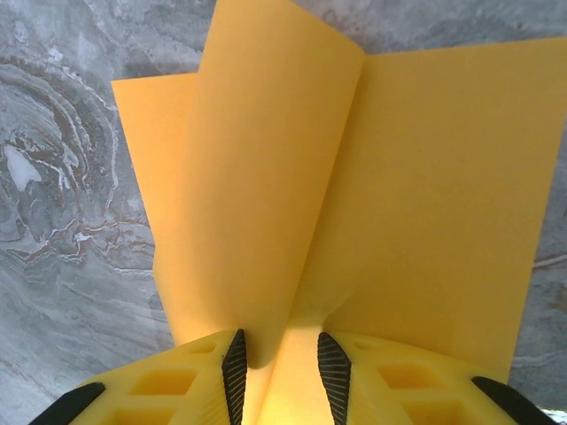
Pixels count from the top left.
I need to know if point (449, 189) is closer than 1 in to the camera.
Nope
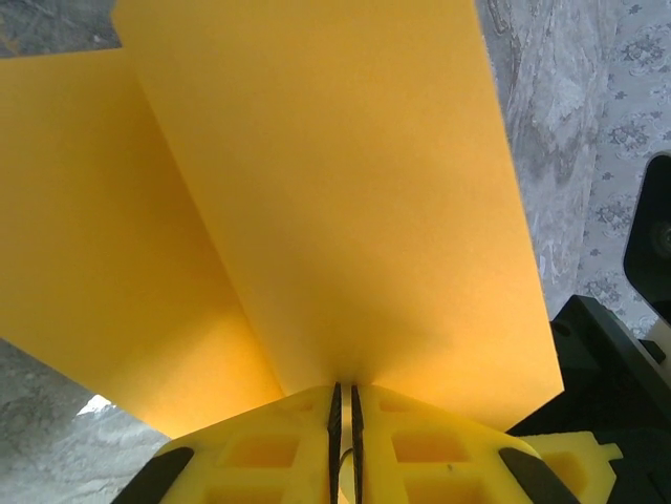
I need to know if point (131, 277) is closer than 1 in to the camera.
Nope
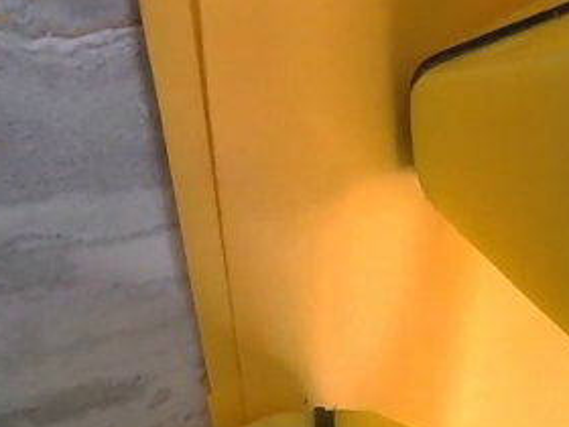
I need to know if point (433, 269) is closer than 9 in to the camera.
Yep
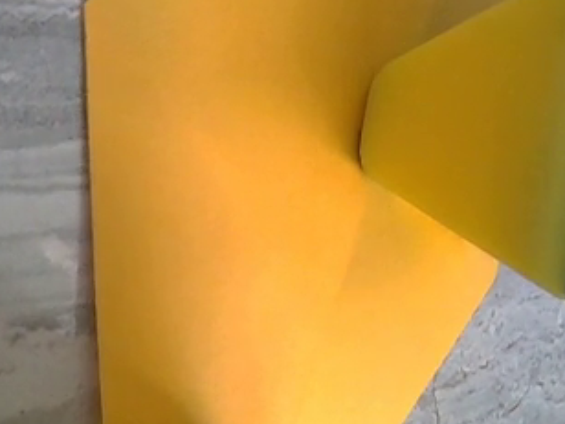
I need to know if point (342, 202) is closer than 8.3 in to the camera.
Yep
